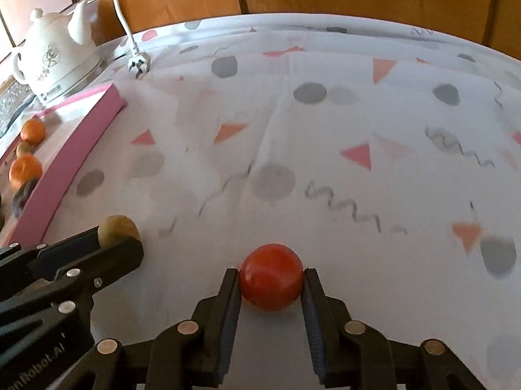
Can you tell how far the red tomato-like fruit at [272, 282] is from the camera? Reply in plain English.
4.1 inches.
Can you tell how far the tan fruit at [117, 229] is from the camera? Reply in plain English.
5.3 inches.
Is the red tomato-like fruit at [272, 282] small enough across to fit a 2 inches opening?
yes
